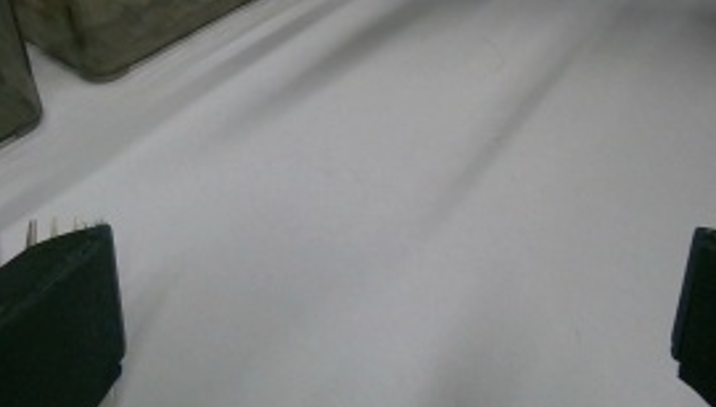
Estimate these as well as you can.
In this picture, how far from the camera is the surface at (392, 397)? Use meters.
The depth is 0.152 meters.
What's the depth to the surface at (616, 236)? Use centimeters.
Roughly 20.6 centimeters from the viewpoint.
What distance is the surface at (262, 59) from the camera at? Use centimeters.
It's 24.5 centimeters away.
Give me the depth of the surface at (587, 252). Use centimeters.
It's roughly 19.9 centimeters from the lens.
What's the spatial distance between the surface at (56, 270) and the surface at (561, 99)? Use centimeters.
23.3 centimeters
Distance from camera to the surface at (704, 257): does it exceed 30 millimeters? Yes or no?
yes
